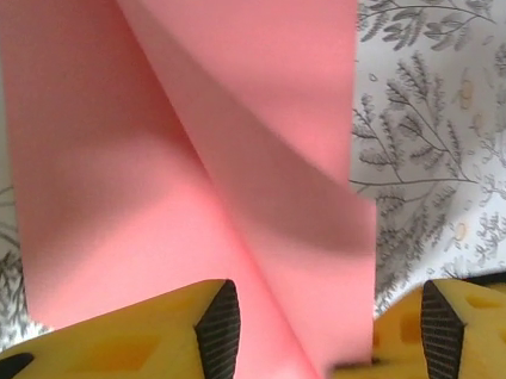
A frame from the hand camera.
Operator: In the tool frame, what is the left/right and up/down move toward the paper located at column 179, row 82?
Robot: Left by 1.5 in; up by 1.2 in.
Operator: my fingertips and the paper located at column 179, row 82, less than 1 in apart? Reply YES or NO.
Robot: NO.
